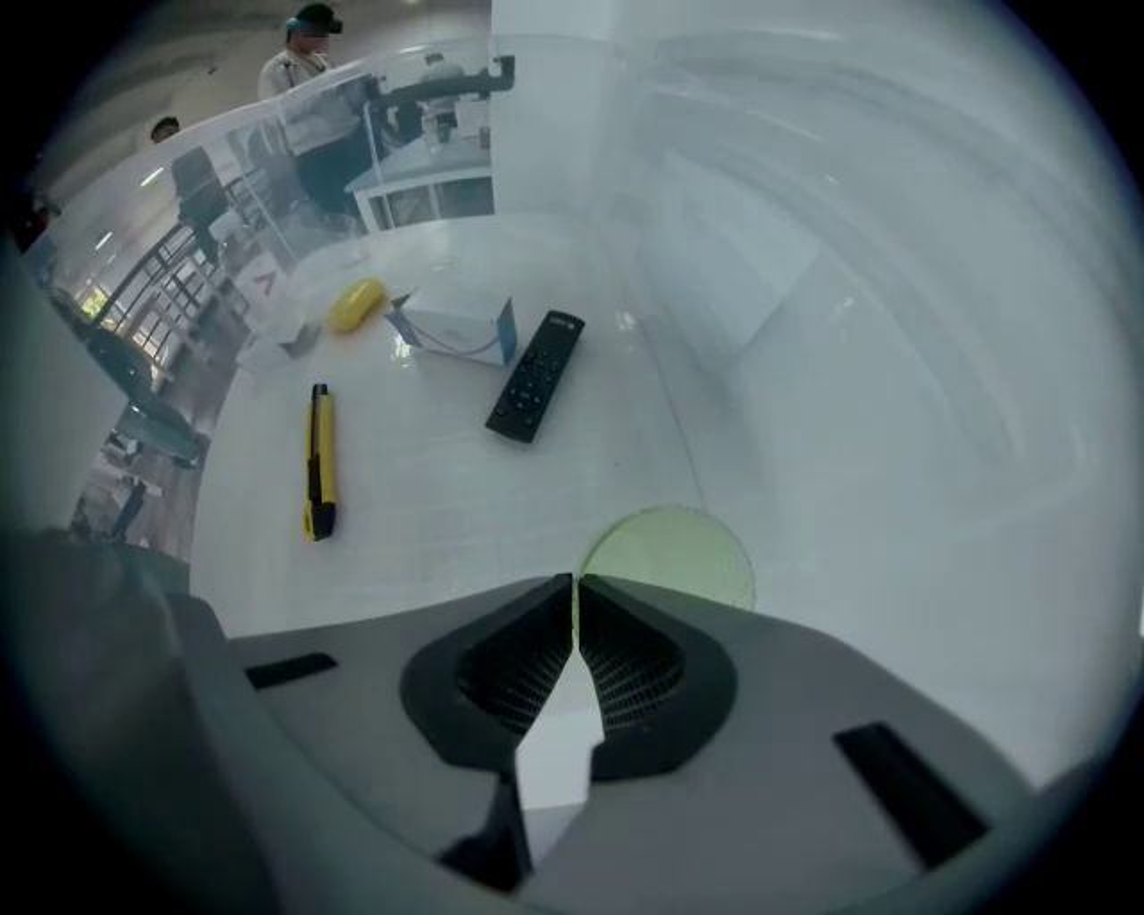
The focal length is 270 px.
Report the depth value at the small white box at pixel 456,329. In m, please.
About 0.238 m.
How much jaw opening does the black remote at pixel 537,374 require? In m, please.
About 0.047 m.
